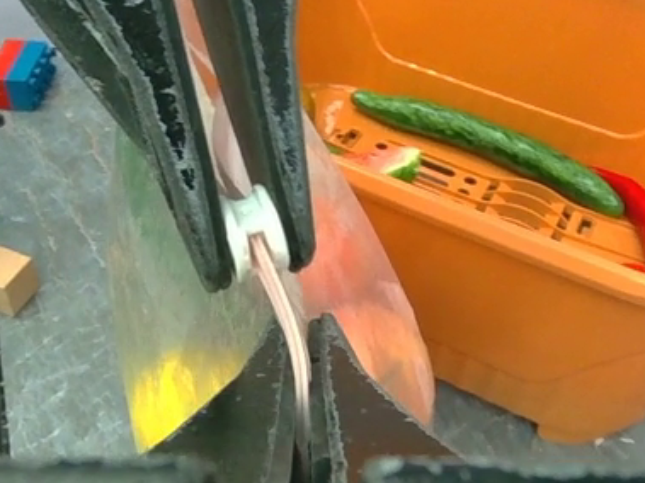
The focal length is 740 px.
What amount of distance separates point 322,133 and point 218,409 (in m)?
0.516

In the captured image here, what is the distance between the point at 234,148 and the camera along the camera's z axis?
5.07 inches

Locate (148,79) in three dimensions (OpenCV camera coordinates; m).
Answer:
(-0.026, -0.024, 0.110)

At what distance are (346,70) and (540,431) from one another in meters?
0.340

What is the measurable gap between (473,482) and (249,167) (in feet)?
0.326

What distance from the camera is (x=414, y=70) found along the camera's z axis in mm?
604

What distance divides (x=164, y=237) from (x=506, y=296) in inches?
8.73

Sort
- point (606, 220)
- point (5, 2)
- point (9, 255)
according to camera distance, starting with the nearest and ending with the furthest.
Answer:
point (9, 255), point (606, 220), point (5, 2)

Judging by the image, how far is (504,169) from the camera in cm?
58.1

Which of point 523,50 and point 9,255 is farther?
point 523,50

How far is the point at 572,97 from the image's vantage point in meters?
0.555

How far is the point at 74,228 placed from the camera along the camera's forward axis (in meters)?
0.537

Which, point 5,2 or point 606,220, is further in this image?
point 5,2

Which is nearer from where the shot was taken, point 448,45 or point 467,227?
point 467,227

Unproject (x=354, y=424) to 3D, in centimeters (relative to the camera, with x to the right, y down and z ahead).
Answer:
(0.4, 2.2, 8.9)

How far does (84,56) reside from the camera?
0.142 meters

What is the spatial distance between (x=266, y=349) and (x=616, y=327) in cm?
26.0

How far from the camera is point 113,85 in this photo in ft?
0.458

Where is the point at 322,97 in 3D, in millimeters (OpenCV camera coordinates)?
(0, -122, 627)

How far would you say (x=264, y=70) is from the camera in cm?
11.5

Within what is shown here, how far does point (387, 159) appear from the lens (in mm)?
538

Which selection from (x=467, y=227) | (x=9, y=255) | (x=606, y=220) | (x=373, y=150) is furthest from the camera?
(x=373, y=150)

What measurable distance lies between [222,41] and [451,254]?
0.799 ft
